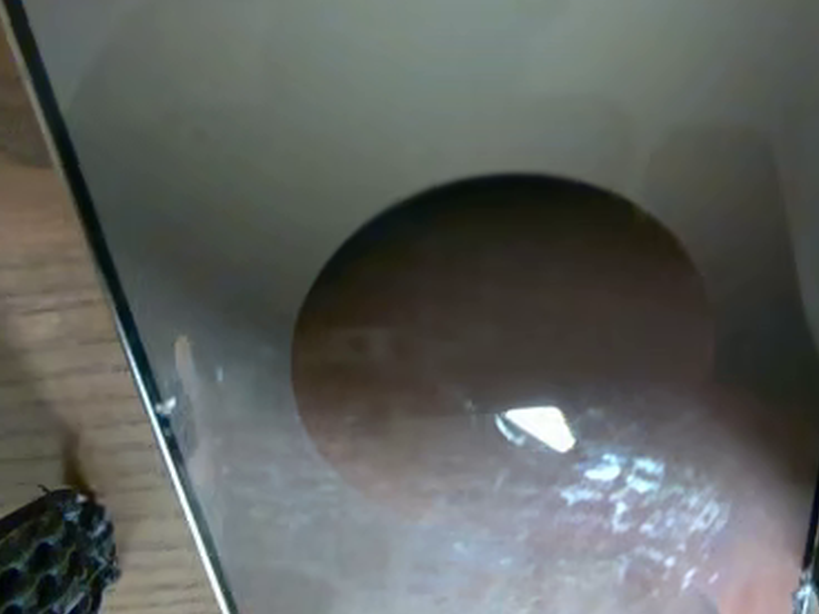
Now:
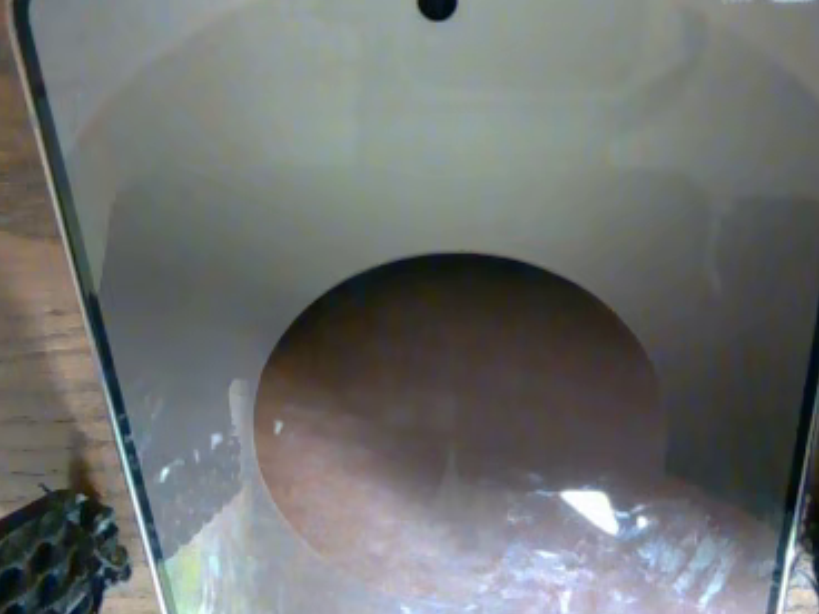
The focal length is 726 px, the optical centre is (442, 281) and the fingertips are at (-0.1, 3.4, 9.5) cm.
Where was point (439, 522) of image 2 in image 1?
[489, 453]
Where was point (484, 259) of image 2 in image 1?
[521, 179]
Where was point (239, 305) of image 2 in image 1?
[268, 253]
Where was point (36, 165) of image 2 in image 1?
[32, 117]
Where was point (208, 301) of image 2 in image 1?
[234, 250]
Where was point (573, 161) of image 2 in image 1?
[618, 67]
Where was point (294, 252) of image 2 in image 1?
[318, 189]
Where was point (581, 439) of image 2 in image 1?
[631, 358]
